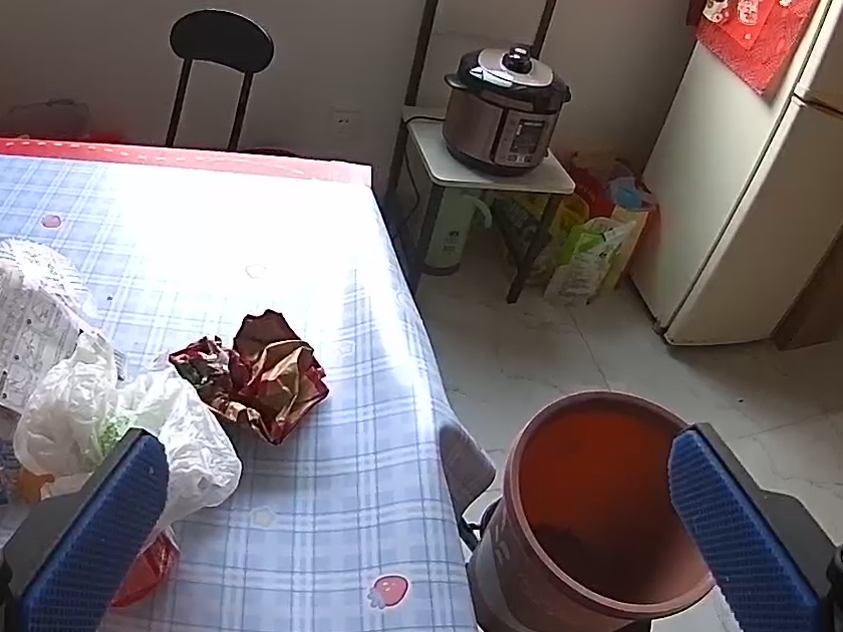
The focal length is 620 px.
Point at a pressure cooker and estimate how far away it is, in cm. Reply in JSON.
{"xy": [507, 99], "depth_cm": 137.8}
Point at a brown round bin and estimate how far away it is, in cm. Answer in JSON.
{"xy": [585, 548], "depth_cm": 71.8}
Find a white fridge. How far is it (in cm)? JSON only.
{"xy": [758, 181], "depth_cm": 141.6}
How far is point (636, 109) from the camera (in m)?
1.922
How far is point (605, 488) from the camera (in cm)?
69.7
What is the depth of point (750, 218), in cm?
147.6
